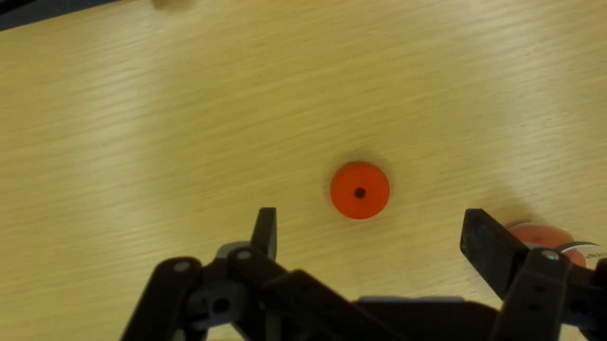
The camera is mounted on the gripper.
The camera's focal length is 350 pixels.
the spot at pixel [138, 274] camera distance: 243mm
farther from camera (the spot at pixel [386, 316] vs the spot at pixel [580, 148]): the spot at pixel [580, 148]
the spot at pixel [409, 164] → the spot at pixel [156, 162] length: 158mm
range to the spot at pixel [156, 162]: 218mm
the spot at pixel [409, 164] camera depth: 216mm
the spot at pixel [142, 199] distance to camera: 225mm
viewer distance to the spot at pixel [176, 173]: 220mm
